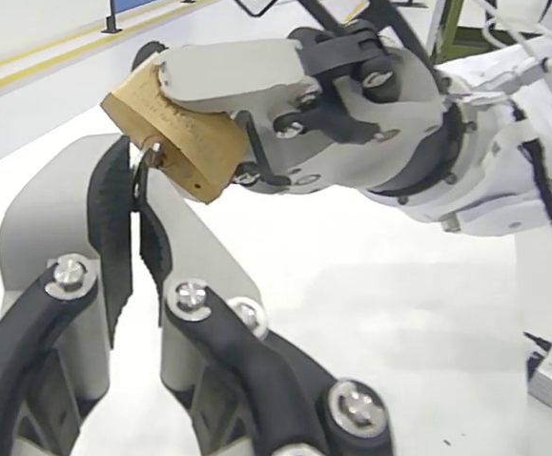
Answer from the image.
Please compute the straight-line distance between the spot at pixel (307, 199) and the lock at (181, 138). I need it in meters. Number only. 0.429
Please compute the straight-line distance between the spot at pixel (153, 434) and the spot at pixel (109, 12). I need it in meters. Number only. 3.752
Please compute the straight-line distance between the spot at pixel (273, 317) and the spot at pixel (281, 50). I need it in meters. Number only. 0.286
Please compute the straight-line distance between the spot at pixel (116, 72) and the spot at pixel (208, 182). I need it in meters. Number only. 2.782
